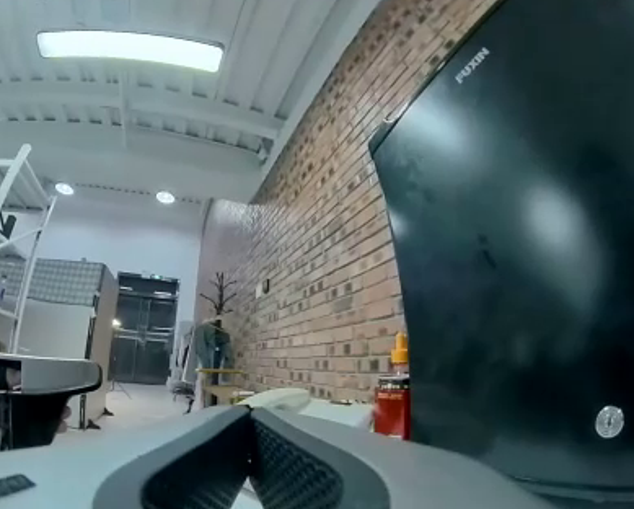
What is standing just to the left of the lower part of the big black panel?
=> It is a red bottle-like container with an orange-yellow top.
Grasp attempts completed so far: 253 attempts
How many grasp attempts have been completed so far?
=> 253 attempts
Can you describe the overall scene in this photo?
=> It shows a tall indoor space with a white ribbed ceiling, a long brick wall and a dark door at the far end. A large glossy black surface fills the right side, and a grey and black gripper is at the bottom. White shelving or a ladder-like frame is on the left.
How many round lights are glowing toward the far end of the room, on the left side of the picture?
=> There are two round lights.
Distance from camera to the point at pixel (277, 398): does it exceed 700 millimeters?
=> no
